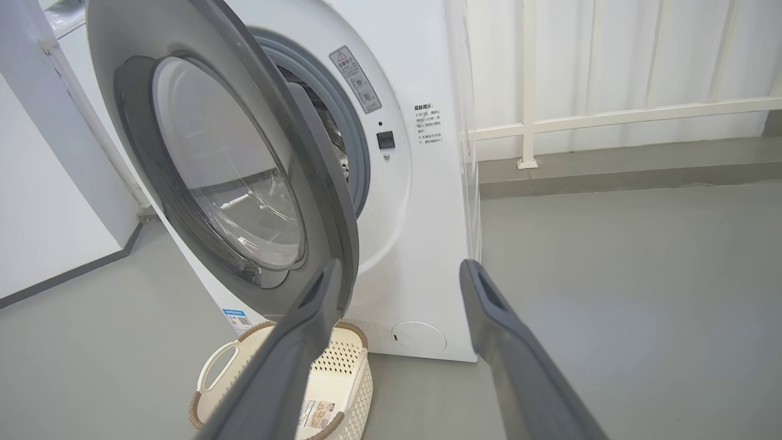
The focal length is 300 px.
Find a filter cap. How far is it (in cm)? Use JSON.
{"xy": [418, 337], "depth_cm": 54.6}
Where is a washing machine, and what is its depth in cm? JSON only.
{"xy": [421, 244], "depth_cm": 43.7}
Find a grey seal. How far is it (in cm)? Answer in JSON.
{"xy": [357, 140], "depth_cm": 39.9}
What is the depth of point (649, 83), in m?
0.88
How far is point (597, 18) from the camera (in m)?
0.83
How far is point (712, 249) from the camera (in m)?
0.69
